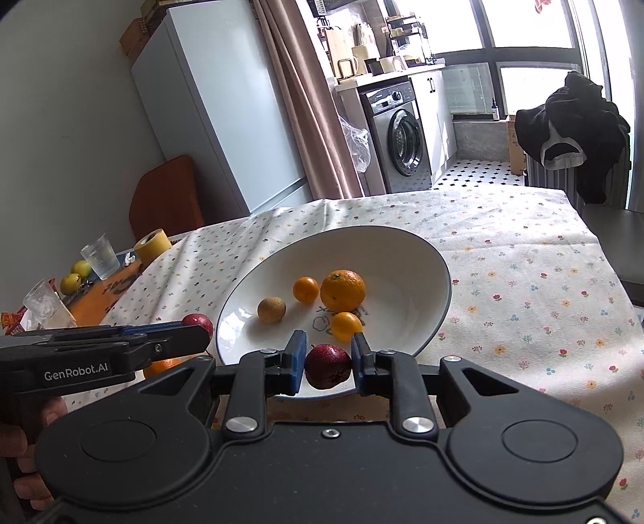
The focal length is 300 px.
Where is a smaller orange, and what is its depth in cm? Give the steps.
Location: (305, 288)
Edges: (301, 302), (310, 277)
Apparent size = √((310 - 301)² + (302 - 277)²) = 27 px
Actual size ≈ 2.6 cm
Depth = focal length · actual size / apparent size = 300 · 2.6 / 27 = 28.9 cm
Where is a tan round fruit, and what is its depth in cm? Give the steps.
Location: (271, 310)
Edges: (271, 297), (271, 323)
Apparent size = 323 - 297 = 26 px
Actual size ≈ 2.5 cm
Depth = focal length · actual size / apparent size = 300 · 2.5 / 26 = 28.8 cm
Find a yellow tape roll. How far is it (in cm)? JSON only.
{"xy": [153, 244], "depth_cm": 54.3}
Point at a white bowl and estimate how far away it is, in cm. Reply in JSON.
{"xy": [403, 310], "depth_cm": 24.9}
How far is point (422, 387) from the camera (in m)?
0.073
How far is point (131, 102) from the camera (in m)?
1.031
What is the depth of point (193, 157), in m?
1.066
